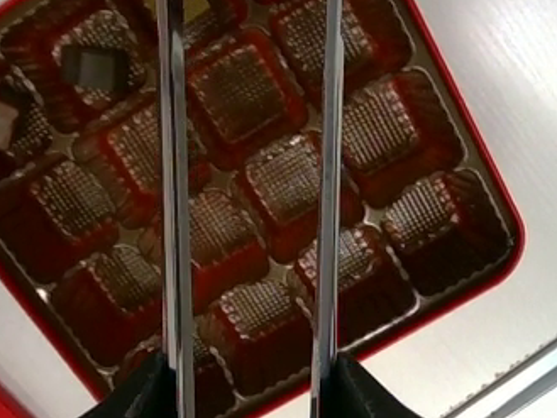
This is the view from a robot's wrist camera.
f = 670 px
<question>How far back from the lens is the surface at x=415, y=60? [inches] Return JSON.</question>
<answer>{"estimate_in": 9.7}</answer>
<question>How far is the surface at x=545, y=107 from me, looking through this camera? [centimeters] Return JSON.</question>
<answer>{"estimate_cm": 30.4}</answer>
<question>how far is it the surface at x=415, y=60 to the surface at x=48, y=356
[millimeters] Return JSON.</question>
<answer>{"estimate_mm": 217}</answer>
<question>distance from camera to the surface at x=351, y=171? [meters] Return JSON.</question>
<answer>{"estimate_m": 0.295}</answer>
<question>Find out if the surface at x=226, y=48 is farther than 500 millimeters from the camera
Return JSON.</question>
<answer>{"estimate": false}</answer>
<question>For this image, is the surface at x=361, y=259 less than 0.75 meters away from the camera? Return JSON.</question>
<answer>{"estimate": true}</answer>
